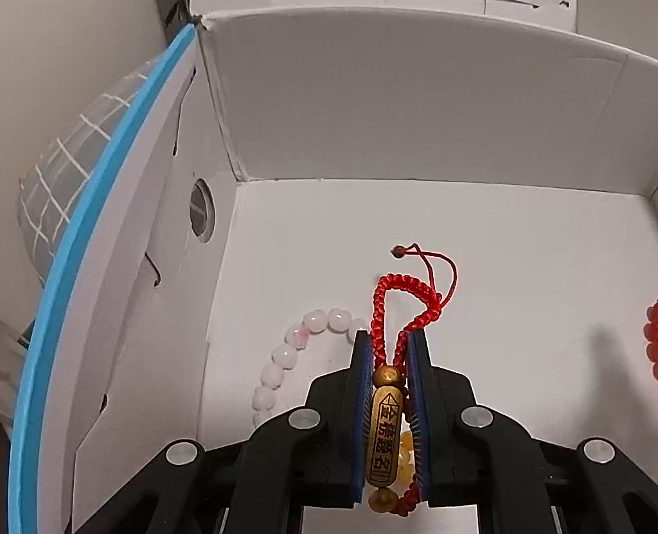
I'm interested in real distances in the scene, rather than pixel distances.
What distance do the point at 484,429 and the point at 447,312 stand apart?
0.143m

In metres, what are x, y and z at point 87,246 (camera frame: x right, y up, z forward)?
(-0.072, 0.005, 0.101)

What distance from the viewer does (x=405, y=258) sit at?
0.226 metres

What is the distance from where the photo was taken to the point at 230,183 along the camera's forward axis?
0.244 meters

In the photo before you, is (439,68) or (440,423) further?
(439,68)

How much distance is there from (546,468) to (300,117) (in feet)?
0.681

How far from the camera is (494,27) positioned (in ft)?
0.517

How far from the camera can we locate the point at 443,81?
19.0 centimetres

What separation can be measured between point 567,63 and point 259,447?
0.225m

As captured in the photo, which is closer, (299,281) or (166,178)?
(166,178)

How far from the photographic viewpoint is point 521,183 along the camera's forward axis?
9.84 inches

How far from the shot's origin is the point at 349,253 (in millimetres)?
229

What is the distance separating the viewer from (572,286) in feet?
0.684

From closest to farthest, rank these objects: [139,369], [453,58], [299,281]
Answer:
[139,369] < [453,58] < [299,281]

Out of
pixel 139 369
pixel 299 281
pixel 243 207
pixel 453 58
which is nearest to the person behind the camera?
pixel 139 369

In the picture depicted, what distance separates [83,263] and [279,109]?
5.88 inches

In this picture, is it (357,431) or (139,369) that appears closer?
(357,431)

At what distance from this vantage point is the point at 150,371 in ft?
0.465

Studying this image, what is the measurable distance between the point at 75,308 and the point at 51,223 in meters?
0.253

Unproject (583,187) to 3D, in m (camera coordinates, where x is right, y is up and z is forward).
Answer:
(0.188, 0.059, 0.247)

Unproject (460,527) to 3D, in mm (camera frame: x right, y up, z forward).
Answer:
(56, -123, 148)

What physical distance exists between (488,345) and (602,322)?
3.09 inches

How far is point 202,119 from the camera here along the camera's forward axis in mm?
189
